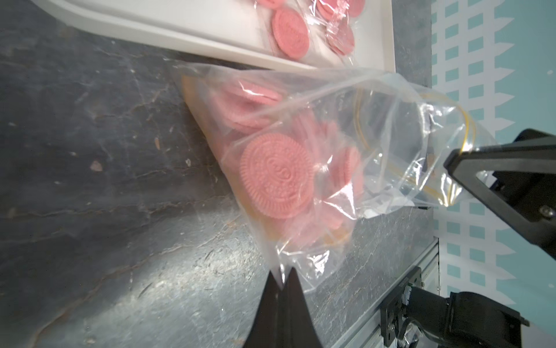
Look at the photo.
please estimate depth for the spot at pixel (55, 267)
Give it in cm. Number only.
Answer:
9.5
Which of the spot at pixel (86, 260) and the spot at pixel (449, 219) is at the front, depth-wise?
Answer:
spot at pixel (86, 260)
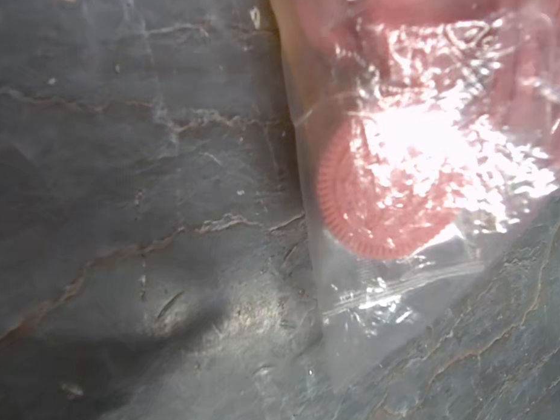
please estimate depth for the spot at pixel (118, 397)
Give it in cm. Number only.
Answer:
10.7
